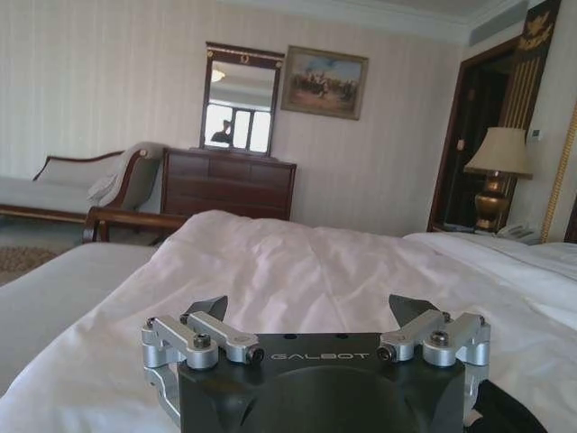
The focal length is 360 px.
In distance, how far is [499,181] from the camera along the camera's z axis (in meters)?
2.469

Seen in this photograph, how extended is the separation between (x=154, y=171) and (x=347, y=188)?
188.4 centimetres

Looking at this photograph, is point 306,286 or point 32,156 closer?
point 306,286

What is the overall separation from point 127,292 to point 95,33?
3456 millimetres

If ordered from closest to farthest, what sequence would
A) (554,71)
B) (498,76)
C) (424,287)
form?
(424,287), (554,71), (498,76)

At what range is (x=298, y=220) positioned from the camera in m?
3.712

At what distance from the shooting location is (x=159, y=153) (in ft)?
9.680

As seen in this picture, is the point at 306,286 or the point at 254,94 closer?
the point at 306,286

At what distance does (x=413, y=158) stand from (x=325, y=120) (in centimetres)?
100.9

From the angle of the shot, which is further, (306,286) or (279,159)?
(279,159)

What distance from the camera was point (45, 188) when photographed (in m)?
3.026

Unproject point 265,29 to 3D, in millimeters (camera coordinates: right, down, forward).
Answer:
(-228, -1808, 3338)

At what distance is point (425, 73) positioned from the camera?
3547 mm

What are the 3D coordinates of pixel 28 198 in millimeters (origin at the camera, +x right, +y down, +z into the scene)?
(-2034, -178, 2746)

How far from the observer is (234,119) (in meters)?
3.432

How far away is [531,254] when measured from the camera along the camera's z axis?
4.399ft

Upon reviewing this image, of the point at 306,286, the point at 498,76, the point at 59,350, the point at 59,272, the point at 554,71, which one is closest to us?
the point at 59,350

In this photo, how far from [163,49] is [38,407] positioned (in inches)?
139.78

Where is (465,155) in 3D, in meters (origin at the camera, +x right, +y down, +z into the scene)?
(1.728, -0.640, 3.472)

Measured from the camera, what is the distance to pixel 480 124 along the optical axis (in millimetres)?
3363

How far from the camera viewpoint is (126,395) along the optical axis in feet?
1.368

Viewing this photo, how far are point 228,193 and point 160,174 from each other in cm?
70.8

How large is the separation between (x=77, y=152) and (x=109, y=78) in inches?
30.12
